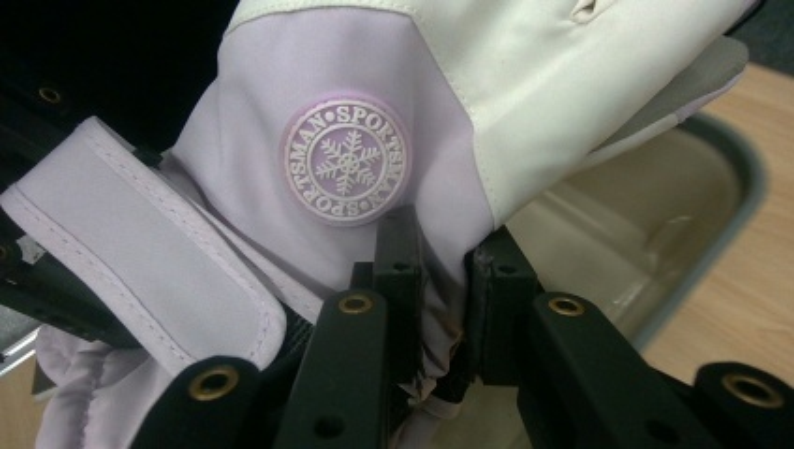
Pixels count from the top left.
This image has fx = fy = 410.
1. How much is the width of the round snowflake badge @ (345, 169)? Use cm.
2.6 centimetres or so.
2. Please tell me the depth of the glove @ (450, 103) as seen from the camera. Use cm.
Roughly 8.8 centimetres.
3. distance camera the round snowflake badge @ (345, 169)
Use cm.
Around 8.6 centimetres.
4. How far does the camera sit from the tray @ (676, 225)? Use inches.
Depth: 8.6 inches.
